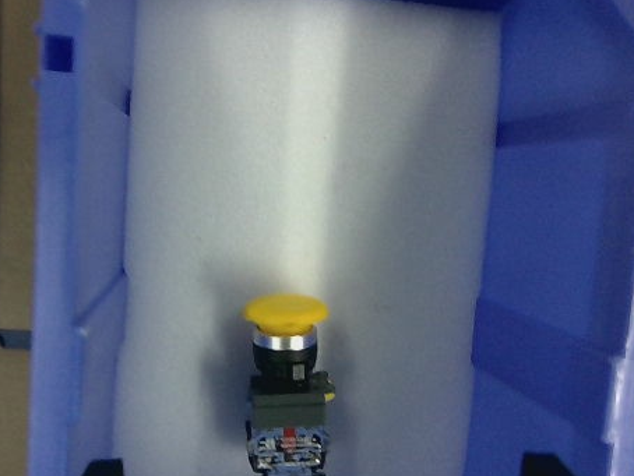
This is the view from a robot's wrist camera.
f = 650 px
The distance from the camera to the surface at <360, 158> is 311 mm.
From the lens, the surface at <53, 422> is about 194 mm away.
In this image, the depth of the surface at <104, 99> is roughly 223 mm.
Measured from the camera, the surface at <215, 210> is 301 mm away.
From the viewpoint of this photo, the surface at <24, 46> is 308 mm away.
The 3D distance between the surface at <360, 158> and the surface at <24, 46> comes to 173 mm.
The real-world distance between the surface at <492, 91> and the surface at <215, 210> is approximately 144 mm.
